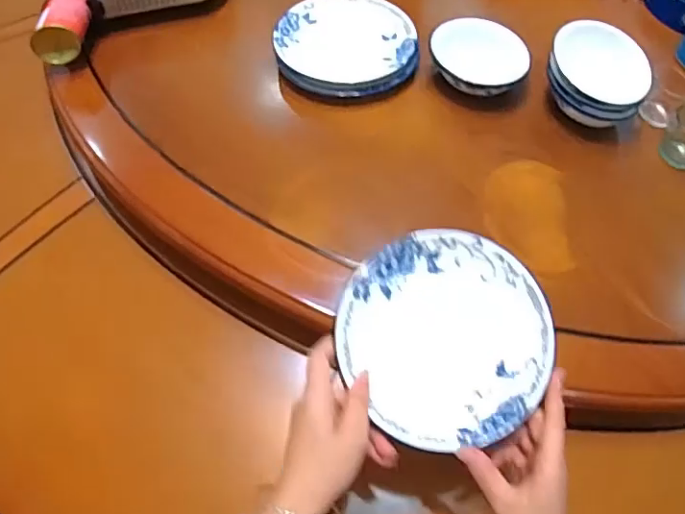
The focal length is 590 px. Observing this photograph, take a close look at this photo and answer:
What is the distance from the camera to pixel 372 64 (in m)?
0.635

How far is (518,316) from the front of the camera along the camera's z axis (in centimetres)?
43.1

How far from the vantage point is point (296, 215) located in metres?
0.578

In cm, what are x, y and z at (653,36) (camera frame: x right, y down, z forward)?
(43.8, -33.5, 72.1)

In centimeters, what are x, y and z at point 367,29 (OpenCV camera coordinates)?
(3.1, -27.0, 66.1)

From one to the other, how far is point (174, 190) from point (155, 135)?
93 millimetres

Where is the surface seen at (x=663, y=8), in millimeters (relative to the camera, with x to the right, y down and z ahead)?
(461, -385, 715)

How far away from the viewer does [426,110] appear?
2.109 feet

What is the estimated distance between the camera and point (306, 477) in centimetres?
35.8

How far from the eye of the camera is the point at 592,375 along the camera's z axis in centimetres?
49.8

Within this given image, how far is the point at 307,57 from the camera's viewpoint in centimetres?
64.3

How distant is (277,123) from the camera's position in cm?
64.1

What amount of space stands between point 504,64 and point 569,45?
77mm

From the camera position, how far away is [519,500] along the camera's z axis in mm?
368
